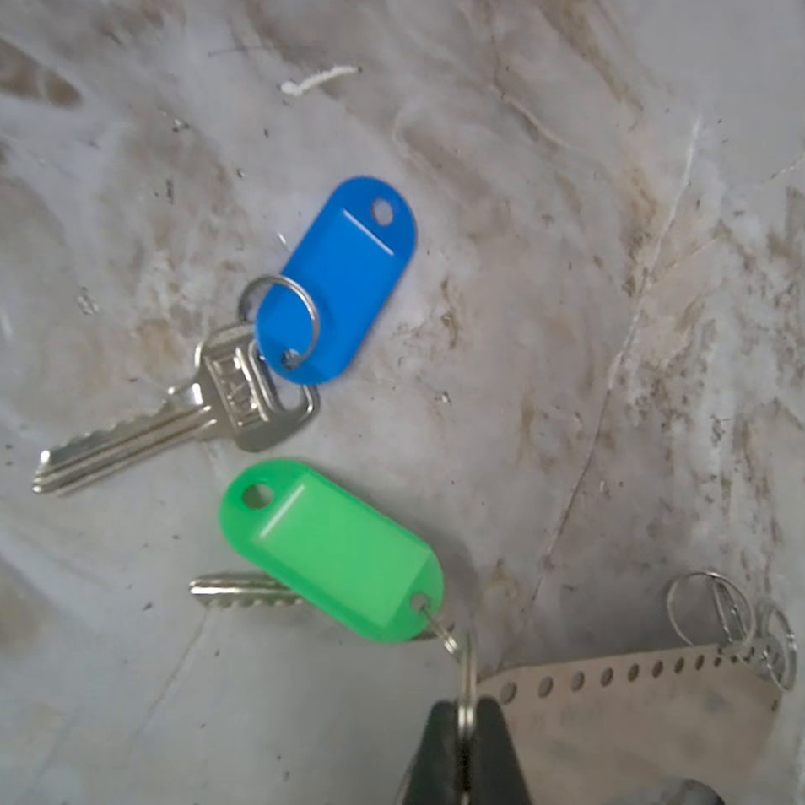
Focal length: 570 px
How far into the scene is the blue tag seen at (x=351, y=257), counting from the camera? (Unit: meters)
0.128m from the camera.
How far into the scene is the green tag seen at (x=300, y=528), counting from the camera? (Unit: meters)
0.117m from the camera.
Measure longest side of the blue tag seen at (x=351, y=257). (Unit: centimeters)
4.9cm or so.
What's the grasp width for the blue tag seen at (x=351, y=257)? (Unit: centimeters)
Just about 2.2cm.
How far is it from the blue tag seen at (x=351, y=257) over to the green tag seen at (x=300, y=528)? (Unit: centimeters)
Approximately 5.7cm.
